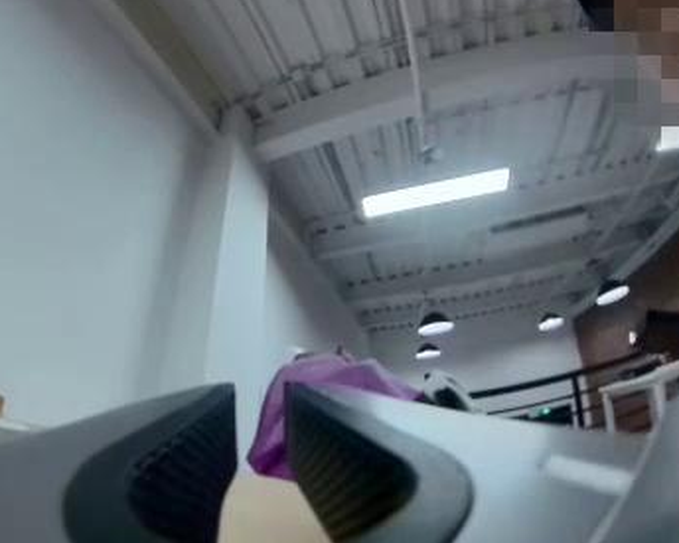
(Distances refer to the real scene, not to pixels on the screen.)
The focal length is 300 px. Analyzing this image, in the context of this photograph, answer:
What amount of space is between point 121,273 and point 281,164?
1.786 metres

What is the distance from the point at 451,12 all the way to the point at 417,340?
428.9cm

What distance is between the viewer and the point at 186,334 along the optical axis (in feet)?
3.747

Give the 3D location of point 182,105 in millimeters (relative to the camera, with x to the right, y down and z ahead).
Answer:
(-856, -963, 1379)

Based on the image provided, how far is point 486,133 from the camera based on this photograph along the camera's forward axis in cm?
232.6

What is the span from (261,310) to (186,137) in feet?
3.650

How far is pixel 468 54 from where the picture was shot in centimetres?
165.2

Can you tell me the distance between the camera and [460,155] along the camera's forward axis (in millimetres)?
2531

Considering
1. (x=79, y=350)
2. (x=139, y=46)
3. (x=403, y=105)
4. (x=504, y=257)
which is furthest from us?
(x=504, y=257)

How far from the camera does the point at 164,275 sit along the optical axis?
1187 mm

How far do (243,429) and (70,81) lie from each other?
5.585 ft

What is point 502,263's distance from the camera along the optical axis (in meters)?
4.119

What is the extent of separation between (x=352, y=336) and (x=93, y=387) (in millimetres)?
4129

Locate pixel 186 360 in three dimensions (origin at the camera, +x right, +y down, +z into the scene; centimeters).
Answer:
(-60.5, 38.4, 109.6)

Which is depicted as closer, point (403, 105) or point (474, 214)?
point (403, 105)

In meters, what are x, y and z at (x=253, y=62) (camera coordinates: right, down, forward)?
(-0.471, -1.321, 1.552)

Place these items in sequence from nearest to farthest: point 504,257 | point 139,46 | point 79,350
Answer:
point 79,350
point 139,46
point 504,257

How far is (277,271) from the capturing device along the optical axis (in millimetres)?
2493

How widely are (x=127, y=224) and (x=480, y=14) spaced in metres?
2.301

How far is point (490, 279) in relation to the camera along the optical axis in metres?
4.151

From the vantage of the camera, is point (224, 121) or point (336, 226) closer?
point (224, 121)

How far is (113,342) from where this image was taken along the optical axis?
87.4cm

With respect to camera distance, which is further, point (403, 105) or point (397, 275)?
point (397, 275)
